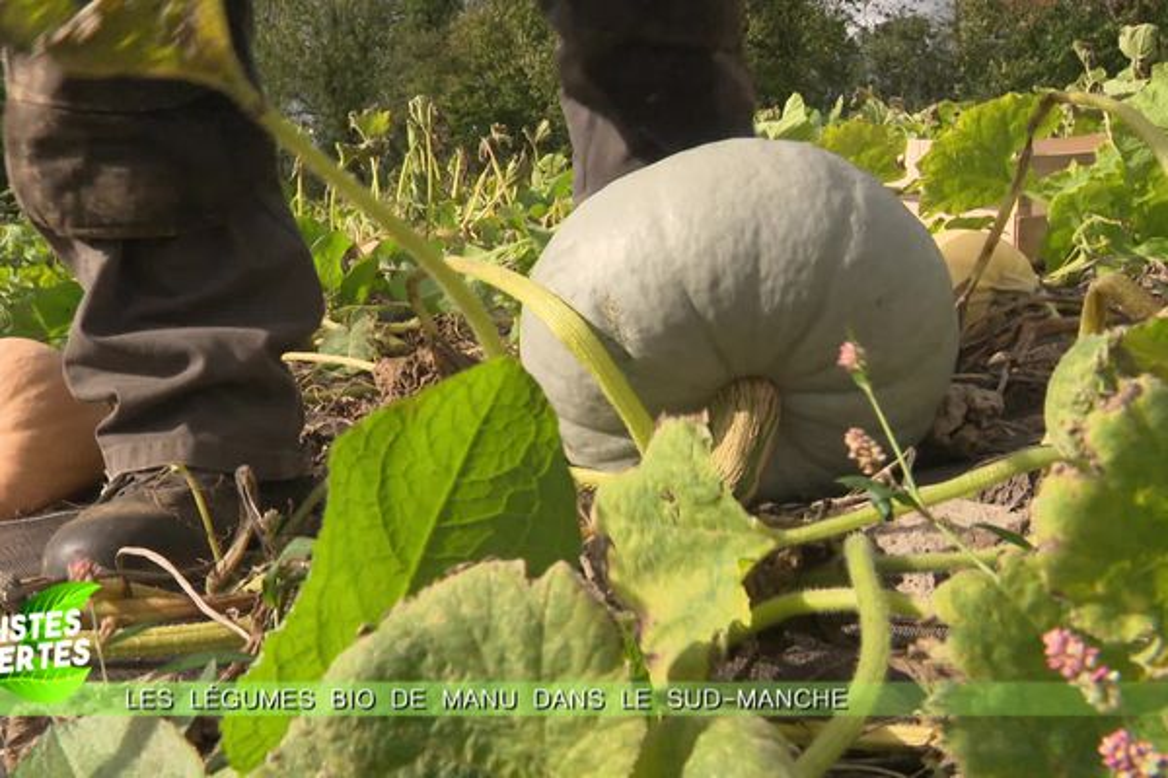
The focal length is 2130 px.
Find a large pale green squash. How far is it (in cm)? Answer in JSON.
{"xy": [748, 302], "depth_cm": 161.3}
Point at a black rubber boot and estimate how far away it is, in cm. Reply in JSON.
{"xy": [158, 520], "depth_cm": 172.6}
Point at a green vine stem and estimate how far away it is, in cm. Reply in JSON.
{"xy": [929, 496], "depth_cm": 124.9}
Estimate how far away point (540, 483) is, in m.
1.17
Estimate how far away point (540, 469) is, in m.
1.17
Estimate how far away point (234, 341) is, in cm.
187.8
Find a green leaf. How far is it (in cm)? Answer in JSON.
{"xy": [419, 518], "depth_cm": 114.6}
